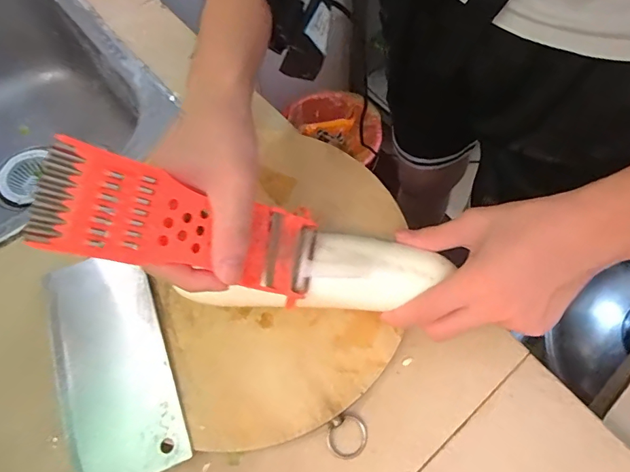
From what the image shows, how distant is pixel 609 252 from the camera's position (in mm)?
266

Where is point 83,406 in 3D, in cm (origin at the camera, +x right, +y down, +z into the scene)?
(-17.1, 12.7, 33.4)

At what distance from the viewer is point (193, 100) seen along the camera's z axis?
282 mm

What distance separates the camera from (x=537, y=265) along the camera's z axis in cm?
27.0

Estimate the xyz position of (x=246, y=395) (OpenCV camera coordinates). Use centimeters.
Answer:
(-5.0, 12.0, 32.7)

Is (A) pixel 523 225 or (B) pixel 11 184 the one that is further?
(B) pixel 11 184

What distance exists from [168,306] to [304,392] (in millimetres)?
134

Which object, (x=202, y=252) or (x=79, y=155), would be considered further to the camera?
(x=202, y=252)

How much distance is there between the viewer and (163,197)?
0.827 feet

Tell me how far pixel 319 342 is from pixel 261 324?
0.05 meters

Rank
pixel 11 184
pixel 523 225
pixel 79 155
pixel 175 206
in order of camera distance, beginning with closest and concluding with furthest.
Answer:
pixel 79 155
pixel 175 206
pixel 523 225
pixel 11 184

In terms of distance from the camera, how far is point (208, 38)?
0.29 m

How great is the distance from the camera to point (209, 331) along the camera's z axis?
1.164 ft

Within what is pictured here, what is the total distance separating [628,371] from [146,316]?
49.3cm

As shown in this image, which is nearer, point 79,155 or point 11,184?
point 79,155

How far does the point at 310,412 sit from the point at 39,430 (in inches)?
8.53

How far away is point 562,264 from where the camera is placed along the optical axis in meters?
0.27

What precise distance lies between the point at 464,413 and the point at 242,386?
171 mm

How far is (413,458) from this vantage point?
1.032 feet

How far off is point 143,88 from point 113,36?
0.362ft

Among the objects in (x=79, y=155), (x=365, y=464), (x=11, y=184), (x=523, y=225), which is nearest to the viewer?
(x=79, y=155)

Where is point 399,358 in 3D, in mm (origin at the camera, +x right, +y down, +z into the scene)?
(70, 100, 347)

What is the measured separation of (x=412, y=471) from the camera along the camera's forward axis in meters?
0.31
